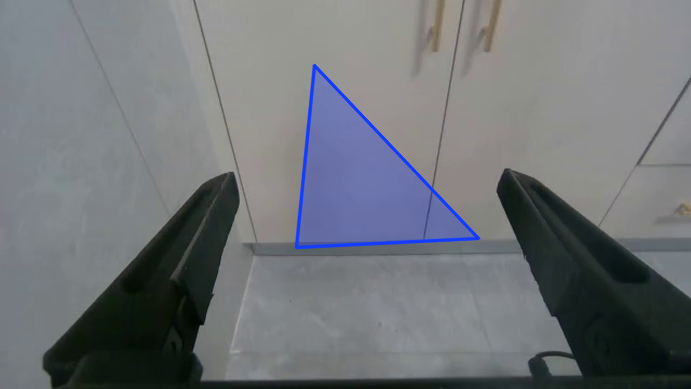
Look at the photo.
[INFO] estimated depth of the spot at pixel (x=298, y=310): 83 centimeters
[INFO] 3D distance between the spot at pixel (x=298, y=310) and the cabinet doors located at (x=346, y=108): 48 centimeters
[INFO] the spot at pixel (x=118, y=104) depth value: 42 centimeters
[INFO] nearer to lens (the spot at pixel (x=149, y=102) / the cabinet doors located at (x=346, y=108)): The spot at pixel (x=149, y=102)
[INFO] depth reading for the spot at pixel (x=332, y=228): 82 centimeters
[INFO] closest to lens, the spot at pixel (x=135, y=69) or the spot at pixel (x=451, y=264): The spot at pixel (x=135, y=69)
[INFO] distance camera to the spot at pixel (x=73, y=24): 36 centimeters
